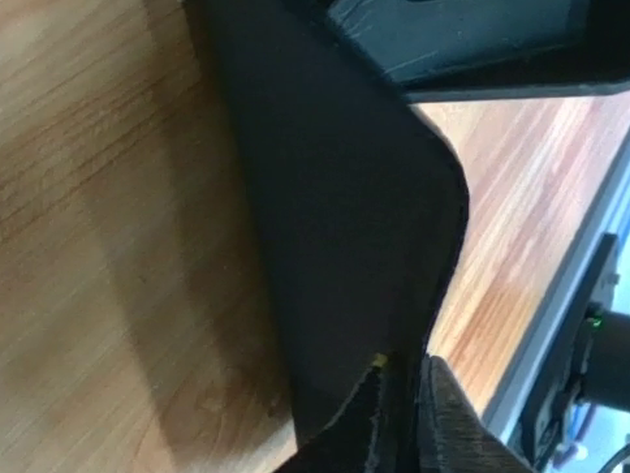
### Calculate the distance from the spot at pixel (577, 149) to the spot at pixel (77, 266). Use cm. Format: JSON
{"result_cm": 38.2}

### If I'm looking through this camera, how far away is the spot at pixel (538, 5) in cm? Format: JSON
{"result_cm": 17.4}

### Distance from camera: which is greater, the spot at pixel (125, 51) or the spot at pixel (228, 472)? Format: JSON
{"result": "spot at pixel (228, 472)"}

### Not the pixel distance, the real one: how far is the spot at pixel (303, 366) from the spot at pixel (125, 51) in cm? Format: JSON
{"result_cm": 7.9}

### Which is further into the scene, the spot at pixel (245, 314) or the spot at pixel (577, 149)? Format: JSON
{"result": "spot at pixel (577, 149)"}

